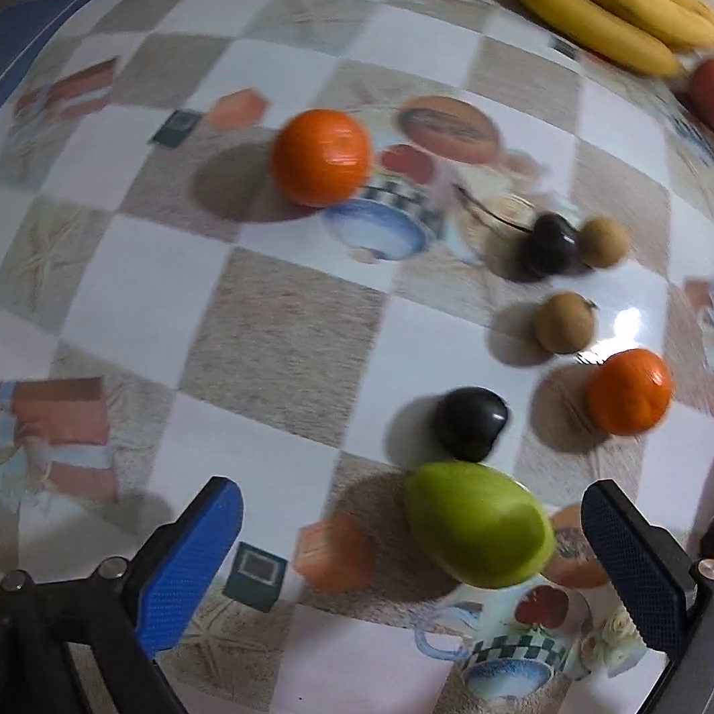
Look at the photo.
Sorting by position in the frame with the lowest in the image listed first, which of the glossy oval green fruit seen at <482, 527> or the orange seen at <322, 155> comes first?
the glossy oval green fruit
Which side of the dark fruit seen at <471, 419> needs a block so the orange seen at <322, 155> can't slide sideways into it, left or right, from the camera's view?
left
In 'from the camera, the dark fruit seen at <471, 419> is on the ___ of the orange seen at <322, 155>', which option is correct, left or right?
right
